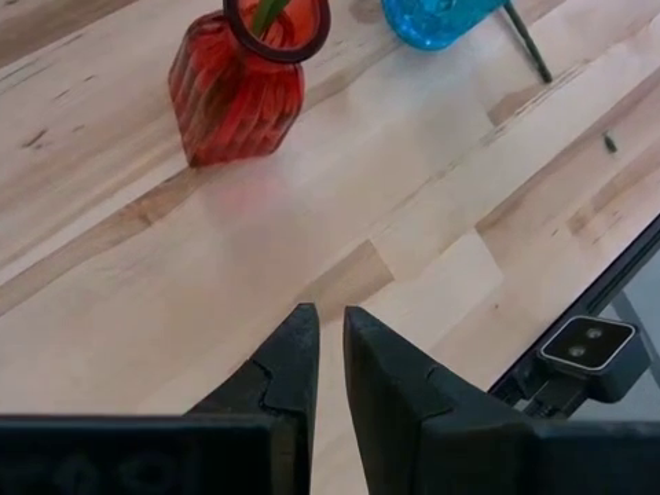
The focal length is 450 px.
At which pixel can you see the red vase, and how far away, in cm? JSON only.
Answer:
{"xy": [241, 76], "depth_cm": 16.5}

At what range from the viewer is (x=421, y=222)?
294 millimetres

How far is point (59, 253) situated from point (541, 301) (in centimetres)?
31.1

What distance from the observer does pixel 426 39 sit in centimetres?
28.5

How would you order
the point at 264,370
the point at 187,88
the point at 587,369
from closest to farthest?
the point at 264,370 → the point at 187,88 → the point at 587,369

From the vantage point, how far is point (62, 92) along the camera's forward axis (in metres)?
0.216

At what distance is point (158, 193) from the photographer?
0.763 ft

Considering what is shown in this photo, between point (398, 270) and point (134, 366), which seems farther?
point (398, 270)

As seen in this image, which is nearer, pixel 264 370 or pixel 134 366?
pixel 264 370

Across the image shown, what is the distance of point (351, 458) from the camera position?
0.268 metres

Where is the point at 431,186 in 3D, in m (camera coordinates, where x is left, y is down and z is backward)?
(-0.065, -0.040, -0.298)

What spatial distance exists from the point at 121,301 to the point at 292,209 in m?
0.106

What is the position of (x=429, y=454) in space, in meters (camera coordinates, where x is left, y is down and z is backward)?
(-0.014, 0.028, -0.062)

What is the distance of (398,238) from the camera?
0.941 feet

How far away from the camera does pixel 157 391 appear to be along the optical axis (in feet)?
0.746

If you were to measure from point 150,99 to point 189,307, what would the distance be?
4.49 inches

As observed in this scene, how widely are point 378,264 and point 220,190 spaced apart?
0.350 feet

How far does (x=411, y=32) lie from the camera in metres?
0.284
